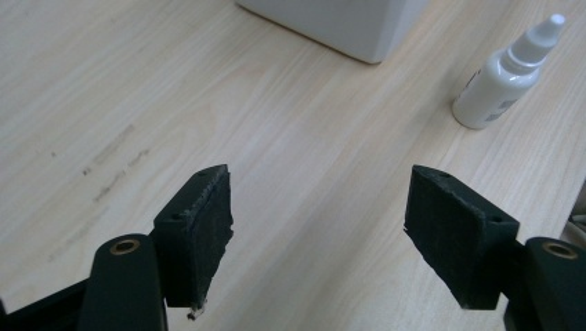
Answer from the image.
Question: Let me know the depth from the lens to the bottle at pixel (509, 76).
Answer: roughly 17.2 cm

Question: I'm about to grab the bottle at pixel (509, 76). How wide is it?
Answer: roughly 2.8 cm

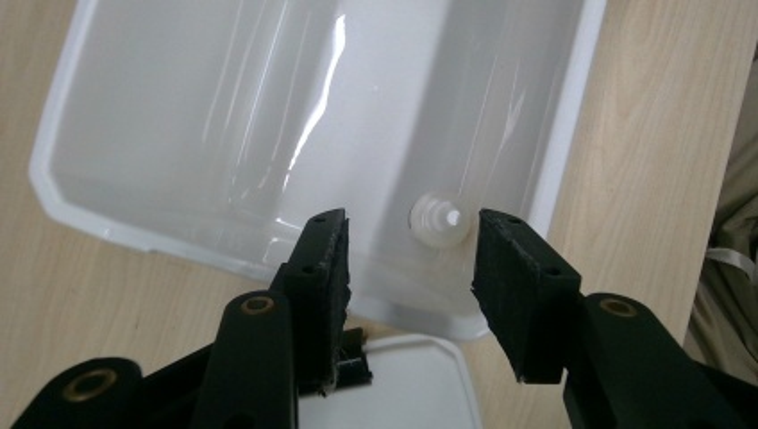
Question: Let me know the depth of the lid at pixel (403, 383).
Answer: roughly 22.3 cm

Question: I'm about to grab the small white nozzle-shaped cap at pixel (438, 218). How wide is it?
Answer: roughly 3.8 cm

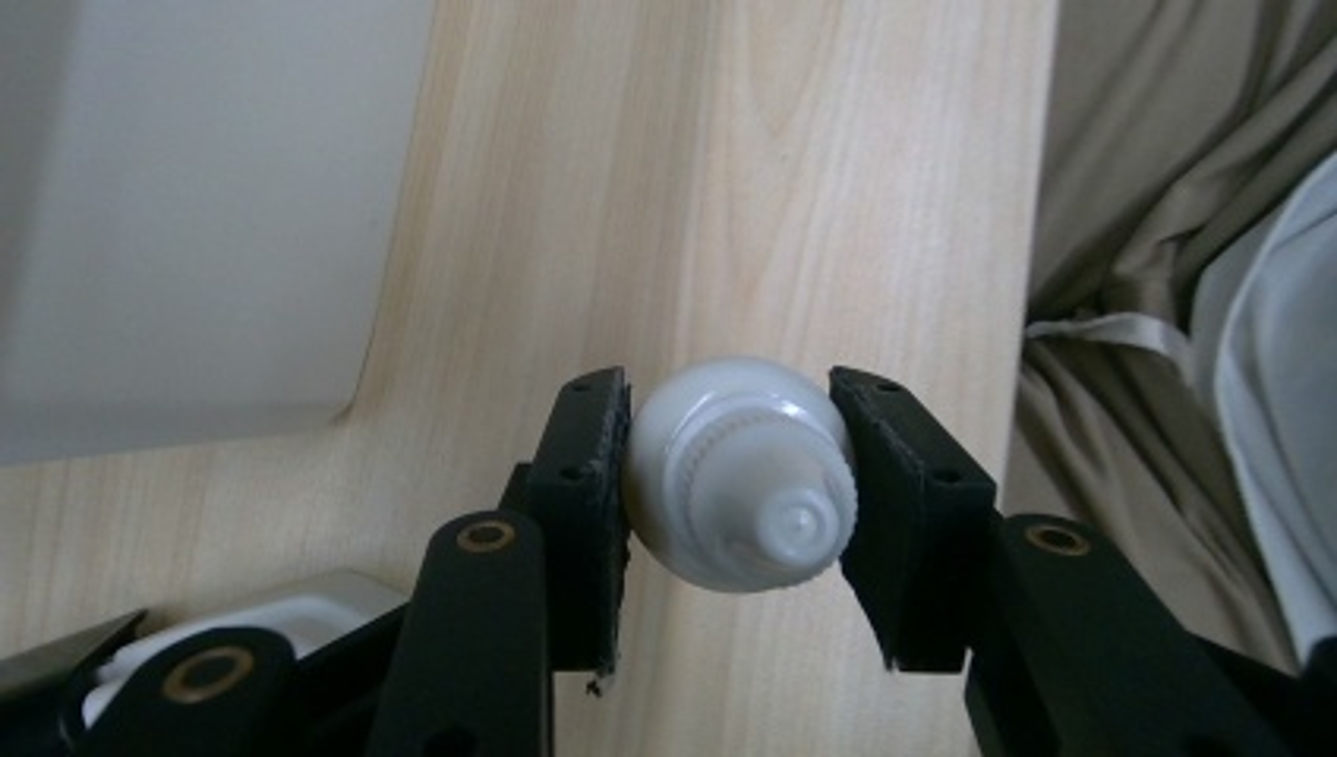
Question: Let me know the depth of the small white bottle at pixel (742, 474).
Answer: roughly 7.9 cm

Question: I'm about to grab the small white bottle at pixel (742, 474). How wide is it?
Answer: roughly 2.9 cm

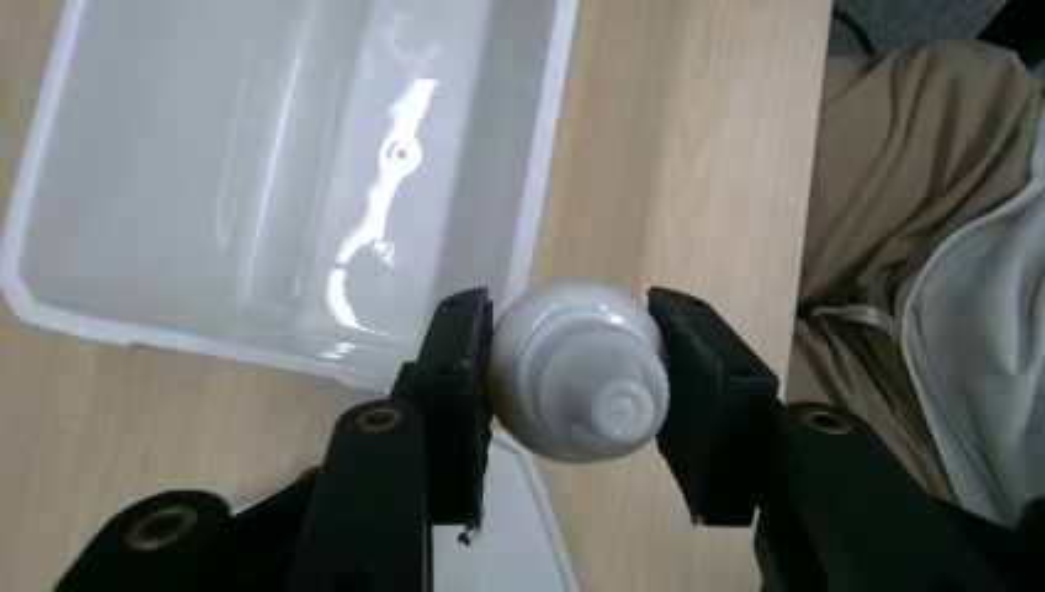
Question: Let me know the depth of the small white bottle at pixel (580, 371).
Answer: roughly 8.0 cm

